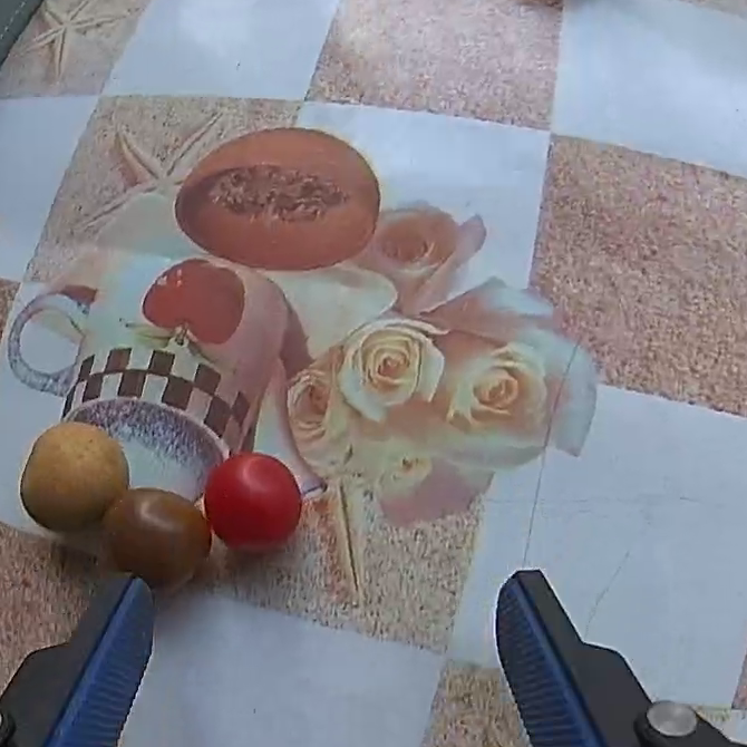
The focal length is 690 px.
Operator: For the dark brownish tomato at x=157, y=536 to come early in a sideways sweep across the picture, which side should the sweep start on, left or right? Format: JSON
Robot: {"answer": "left"}
Operator: Dragging the mouse pointer from the tan round fruit at x=73, y=474 to the red cherry tomato at x=251, y=501 in this image, which way would it move, left or right? Format: JSON
Robot: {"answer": "right"}
Operator: If the frame were rotated by two half-turns, where would the tan round fruit at x=73, y=474 sit relative to the red cherry tomato at x=251, y=501, right or left? Format: JSON
Robot: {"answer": "left"}
Operator: Which edge of the photo, left or right, is the dark brownish tomato at x=157, y=536 nearer to? Format: JSON
Robot: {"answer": "left"}
